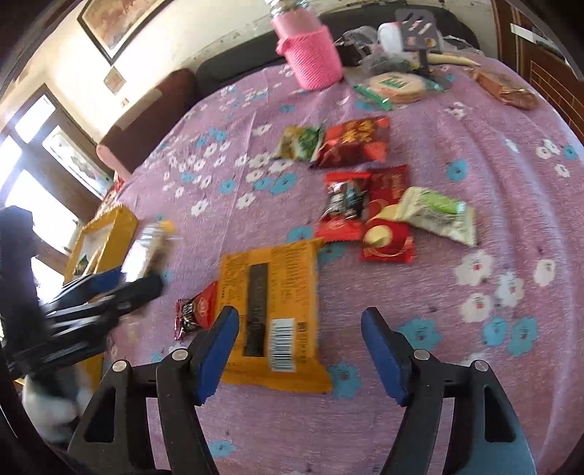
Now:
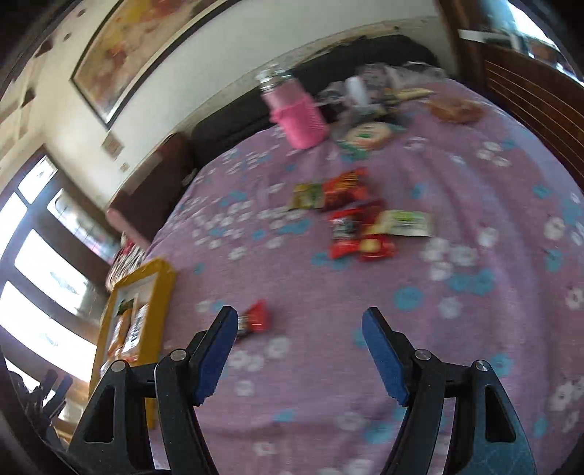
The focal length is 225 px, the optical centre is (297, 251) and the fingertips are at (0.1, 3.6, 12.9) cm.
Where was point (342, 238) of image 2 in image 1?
[339, 214]
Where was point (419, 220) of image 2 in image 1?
[458, 214]
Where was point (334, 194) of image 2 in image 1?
[336, 146]
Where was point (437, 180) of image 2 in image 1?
[486, 164]
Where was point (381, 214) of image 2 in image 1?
[403, 191]
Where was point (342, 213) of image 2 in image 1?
[345, 176]
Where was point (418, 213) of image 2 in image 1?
[457, 203]
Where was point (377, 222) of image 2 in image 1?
[396, 201]
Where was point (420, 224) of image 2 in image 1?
[458, 222]
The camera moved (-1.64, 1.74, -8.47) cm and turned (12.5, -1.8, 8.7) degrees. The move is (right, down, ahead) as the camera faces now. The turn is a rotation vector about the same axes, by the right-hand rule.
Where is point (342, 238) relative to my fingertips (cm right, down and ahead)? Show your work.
Match in image 1: (339, 214)
Lens distortion: small
Without the rotation = (339, 214) rotated by (-12.5, 1.8, -8.7) degrees = (343, 257)
Parallax in y = 257 − 238 = 19 px
Pixels from centre = 257 − 251 = 6 px
Depth = (focal length × move down − pixels from centre × move ahead) / parallax = (225 × 1.74 − 6 × (-8.47)) / 19 = (391.5 − (-50.82)) / 19 = 442.32 / 19 = 23.3 cm
Right of the camera = (x − centre x) × depth / focal length = (342 − 297) × 23.3 / 225 = 4.7 cm
Down from the camera = (y − centre y) × depth / focal length = (238 − 251) × 23.3 / 225 = -1.3 cm
From the fingertips = (right, down, depth) − fingertips = (4.7, -1.3, 23.3) − (0.1, 3.6, 12.9) = (4.6, -4.9, 10.4) cm
Between the fingers? no
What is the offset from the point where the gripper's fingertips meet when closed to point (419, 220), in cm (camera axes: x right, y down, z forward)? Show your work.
Match in image 1: (458, 214)
Lens distortion: too large to triangulate
Depth by eye ≈ 19.7 cm
Right of the camera ≈ 12.0 cm
Down from the camera ≈ -3.1 cm
From the fingertips = (right, down, depth) − fingertips = (12.0, -3.1, 19.7) − (0.1, 3.6, 12.9) = (11.9, -6.7, 6.8) cm
Between the fingers? no
